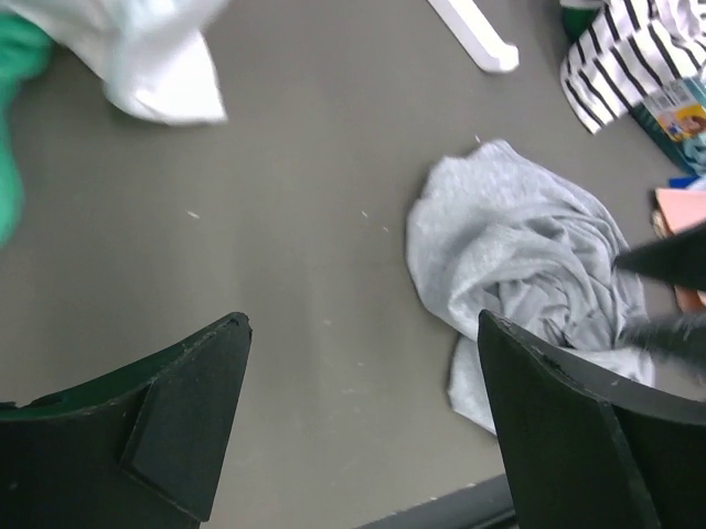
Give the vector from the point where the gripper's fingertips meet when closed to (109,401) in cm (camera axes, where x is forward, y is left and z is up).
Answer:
(-7.5, 4.4, -0.5)

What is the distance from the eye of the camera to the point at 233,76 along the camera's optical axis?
32.5cm

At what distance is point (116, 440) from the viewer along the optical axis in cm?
7.1

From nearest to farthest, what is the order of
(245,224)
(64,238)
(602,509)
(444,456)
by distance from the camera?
(602,509)
(64,238)
(245,224)
(444,456)

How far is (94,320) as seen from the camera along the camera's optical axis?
0.838ft

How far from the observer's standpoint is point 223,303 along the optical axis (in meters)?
0.289

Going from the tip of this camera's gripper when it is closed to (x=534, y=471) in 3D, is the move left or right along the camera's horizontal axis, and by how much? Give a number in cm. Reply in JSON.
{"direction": "right", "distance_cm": 3.9}

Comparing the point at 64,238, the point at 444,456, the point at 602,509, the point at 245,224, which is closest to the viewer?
the point at 602,509

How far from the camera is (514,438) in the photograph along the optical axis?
0.111 meters

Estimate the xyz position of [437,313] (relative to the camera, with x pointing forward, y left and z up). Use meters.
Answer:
(0.336, -0.061, -0.038)

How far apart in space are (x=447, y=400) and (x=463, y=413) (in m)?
0.016

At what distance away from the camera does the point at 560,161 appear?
0.467 m

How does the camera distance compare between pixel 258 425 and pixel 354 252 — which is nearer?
pixel 258 425

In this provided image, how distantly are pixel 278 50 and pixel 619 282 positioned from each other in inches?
14.30

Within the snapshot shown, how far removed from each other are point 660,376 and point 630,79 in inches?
12.76

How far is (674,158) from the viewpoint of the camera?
559 mm

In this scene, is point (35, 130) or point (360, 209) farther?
point (360, 209)

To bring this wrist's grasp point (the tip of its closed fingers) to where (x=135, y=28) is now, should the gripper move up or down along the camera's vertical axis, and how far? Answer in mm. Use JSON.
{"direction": "up", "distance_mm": 120}

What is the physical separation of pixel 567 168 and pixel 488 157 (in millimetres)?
146

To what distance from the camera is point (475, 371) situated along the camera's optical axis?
0.343 metres

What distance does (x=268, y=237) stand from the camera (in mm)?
311

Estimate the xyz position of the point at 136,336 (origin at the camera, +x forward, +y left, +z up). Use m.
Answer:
(0.263, 0.137, -0.044)

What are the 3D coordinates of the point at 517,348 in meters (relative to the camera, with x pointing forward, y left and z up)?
(0.108, -0.040, -0.021)

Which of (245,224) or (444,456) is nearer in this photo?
(245,224)

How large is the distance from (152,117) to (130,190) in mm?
52

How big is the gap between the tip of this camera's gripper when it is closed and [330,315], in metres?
0.172

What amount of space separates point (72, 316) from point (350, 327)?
17.8 cm
